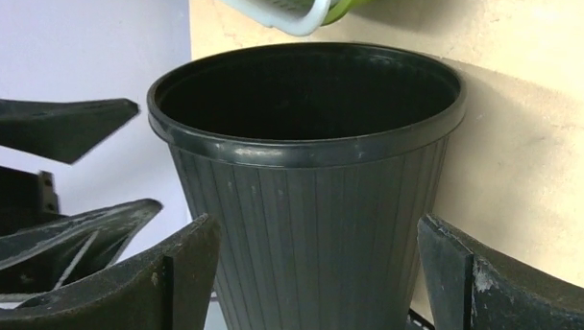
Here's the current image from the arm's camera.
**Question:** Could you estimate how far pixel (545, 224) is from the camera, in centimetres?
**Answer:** Approximately 31.9 centimetres.

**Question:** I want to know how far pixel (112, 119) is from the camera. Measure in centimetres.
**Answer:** Approximately 28.8 centimetres.

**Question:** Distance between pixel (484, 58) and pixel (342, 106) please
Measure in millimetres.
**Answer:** Approximately 144 millimetres.

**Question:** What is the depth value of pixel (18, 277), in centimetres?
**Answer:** Approximately 23.2 centimetres.

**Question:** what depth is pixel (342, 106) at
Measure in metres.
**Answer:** Approximately 0.422 metres.

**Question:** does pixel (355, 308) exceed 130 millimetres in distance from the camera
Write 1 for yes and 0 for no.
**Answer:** 1

